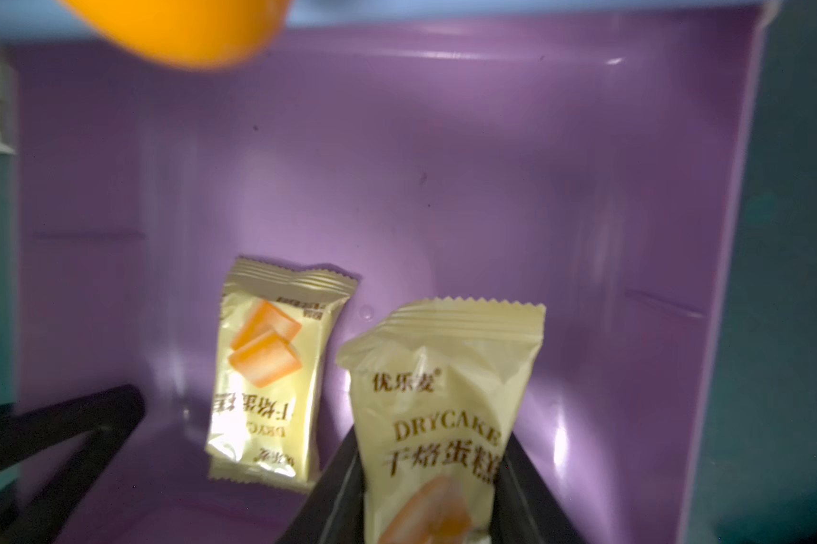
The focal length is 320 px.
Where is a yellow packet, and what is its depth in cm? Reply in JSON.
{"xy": [280, 306], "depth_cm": 14.1}
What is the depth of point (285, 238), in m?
0.146
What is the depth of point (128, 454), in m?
0.151
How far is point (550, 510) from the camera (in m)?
0.063
